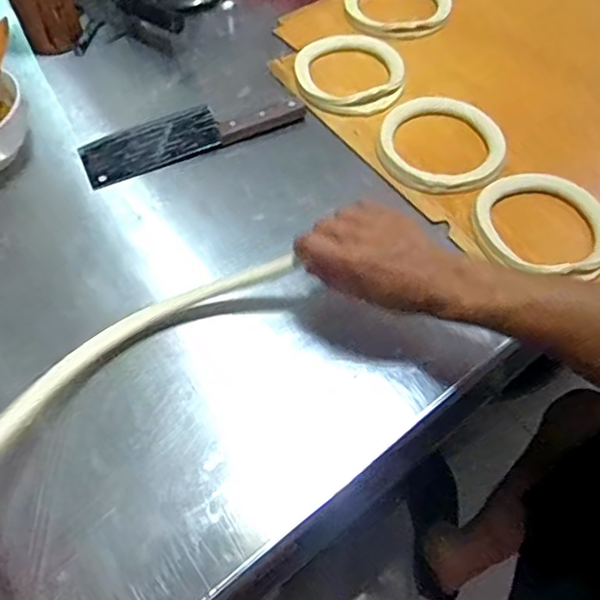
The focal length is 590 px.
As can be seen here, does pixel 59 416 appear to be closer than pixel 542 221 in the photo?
Yes

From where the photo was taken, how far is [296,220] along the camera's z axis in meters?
0.703

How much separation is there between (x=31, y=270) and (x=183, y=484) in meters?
0.320

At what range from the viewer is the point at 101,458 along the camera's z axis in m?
0.546

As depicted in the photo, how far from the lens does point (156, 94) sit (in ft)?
2.771

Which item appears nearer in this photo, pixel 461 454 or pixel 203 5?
pixel 203 5

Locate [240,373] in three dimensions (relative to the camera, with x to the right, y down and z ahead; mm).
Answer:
(-61, 75, 604)

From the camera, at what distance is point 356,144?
75.9 centimetres

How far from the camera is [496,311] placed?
0.497 m

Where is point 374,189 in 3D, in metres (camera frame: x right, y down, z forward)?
(0.091, -0.135, 0.721)

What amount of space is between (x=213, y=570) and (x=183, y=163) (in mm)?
477

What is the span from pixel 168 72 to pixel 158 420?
0.541 meters

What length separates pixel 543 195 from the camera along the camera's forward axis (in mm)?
673

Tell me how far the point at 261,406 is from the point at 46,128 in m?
0.490

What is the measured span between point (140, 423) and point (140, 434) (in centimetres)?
1.2

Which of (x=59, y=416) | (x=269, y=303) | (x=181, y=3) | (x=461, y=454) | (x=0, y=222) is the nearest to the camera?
(x=59, y=416)

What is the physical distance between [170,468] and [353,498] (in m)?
0.759

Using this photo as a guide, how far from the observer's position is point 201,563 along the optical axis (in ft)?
1.615

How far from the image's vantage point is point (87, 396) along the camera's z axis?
1.909 ft

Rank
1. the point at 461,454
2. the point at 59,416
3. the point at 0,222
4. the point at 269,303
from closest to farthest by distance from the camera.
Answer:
the point at 59,416
the point at 269,303
the point at 0,222
the point at 461,454

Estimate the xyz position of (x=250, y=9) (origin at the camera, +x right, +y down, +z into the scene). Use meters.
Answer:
(-0.085, -0.498, 1.017)

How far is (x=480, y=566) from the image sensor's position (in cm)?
111.7

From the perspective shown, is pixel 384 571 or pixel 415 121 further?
pixel 384 571
